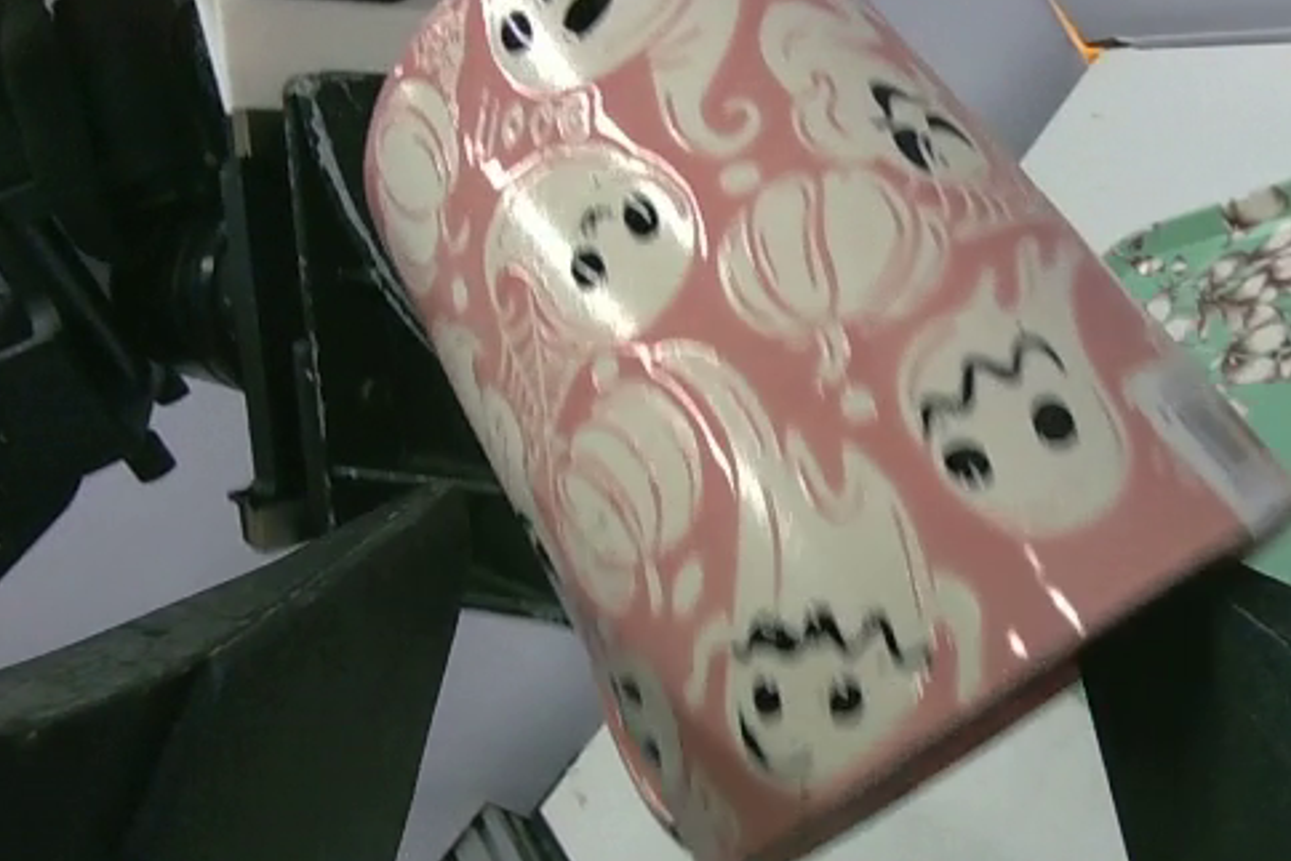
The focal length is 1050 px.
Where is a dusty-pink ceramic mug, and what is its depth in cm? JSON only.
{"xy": [846, 443], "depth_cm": 10.4}
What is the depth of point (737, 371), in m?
0.109
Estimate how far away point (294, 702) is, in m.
0.096
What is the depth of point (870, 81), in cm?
12.1
